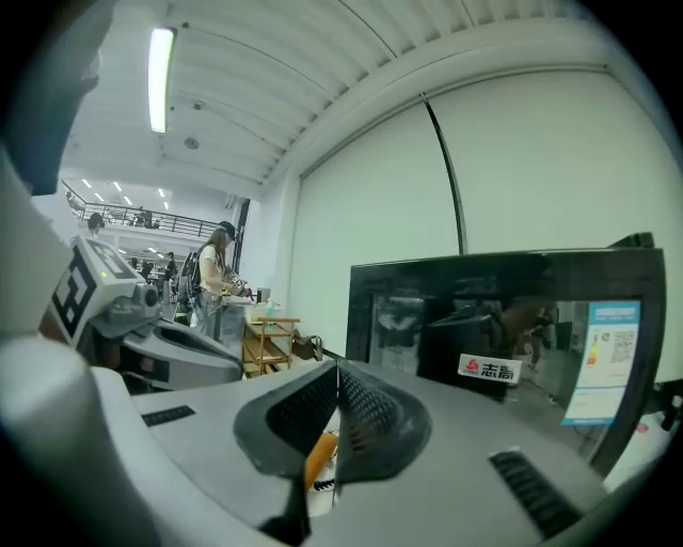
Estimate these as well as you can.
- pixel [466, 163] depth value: 0.68 m
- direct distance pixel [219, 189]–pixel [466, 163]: 3.01 m
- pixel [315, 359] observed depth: 1.36 m
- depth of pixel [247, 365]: 1.42 m
